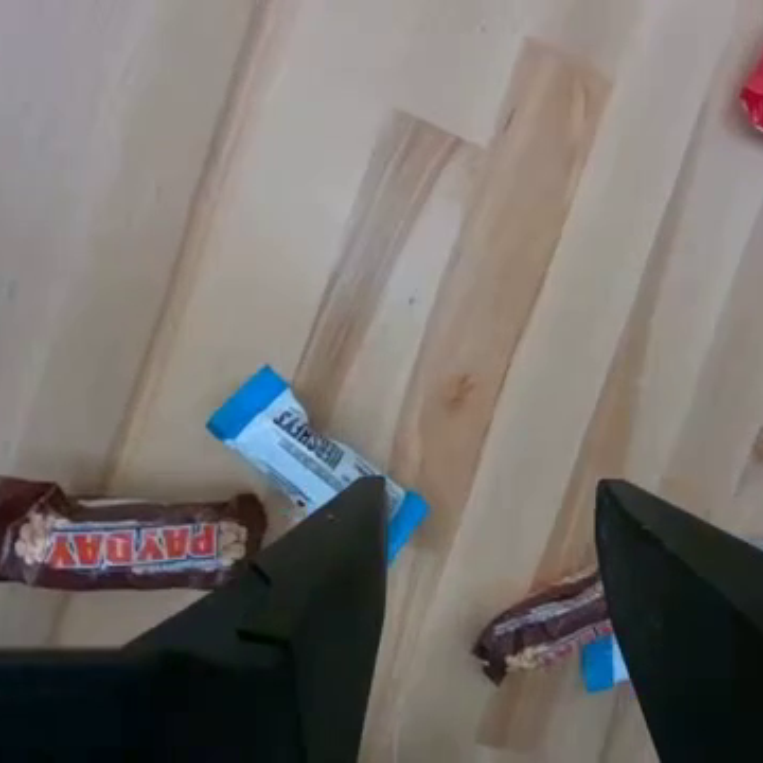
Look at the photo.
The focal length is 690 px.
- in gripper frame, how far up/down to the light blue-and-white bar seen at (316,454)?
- The up/down move of the end effector in its own frame that lines it up with the light blue-and-white bar seen at (316,454) is 5.6 centimetres down.
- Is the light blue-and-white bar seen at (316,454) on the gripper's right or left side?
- Hmm, left.
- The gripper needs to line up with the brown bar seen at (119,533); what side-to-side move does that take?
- For the brown bar seen at (119,533): 12.0 centimetres to the left.
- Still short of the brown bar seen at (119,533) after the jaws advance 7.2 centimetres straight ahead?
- yes
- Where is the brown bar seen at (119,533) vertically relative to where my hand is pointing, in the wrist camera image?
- Should be 7.5 centimetres down.
